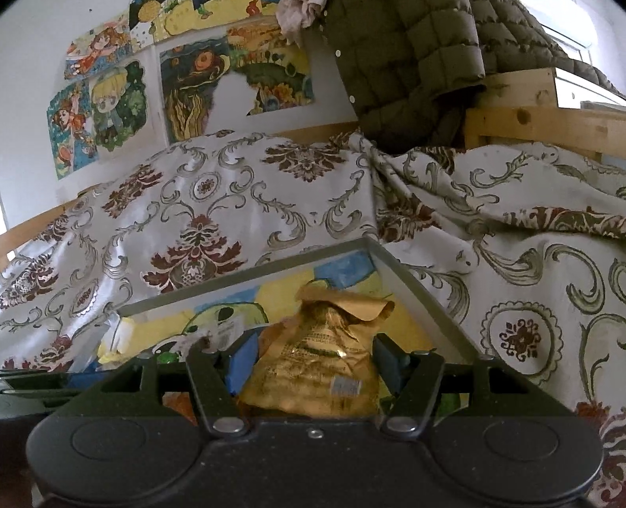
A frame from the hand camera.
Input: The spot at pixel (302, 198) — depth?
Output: 49.8 centimetres
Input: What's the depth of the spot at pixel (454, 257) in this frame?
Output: 27.5 centimetres
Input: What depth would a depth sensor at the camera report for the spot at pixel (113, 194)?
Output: 56.7 centimetres
